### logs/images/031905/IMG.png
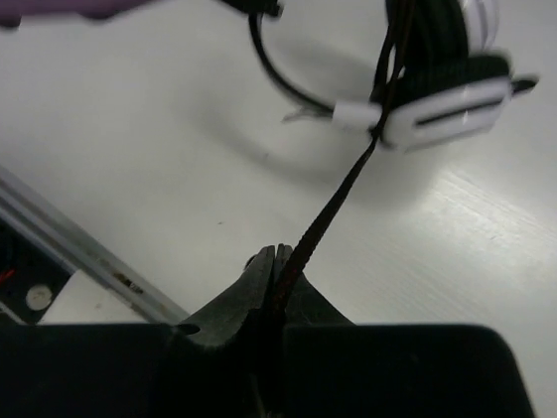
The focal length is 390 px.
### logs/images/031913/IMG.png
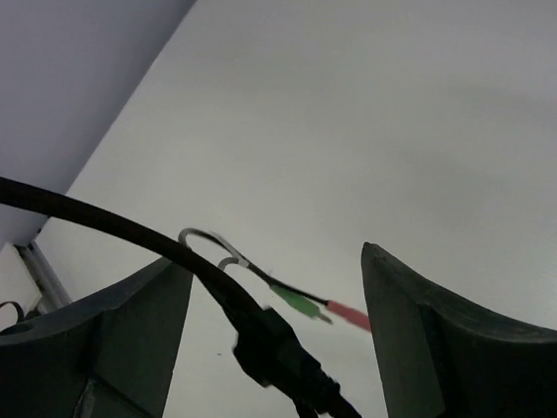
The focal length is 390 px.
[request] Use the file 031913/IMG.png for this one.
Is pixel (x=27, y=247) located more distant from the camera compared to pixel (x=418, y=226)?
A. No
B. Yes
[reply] B. Yes
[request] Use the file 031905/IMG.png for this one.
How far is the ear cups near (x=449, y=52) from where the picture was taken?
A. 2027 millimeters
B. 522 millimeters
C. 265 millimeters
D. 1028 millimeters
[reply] C. 265 millimeters
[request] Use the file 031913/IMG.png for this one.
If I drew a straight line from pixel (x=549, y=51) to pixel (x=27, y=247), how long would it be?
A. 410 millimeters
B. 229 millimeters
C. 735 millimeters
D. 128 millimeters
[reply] C. 735 millimeters
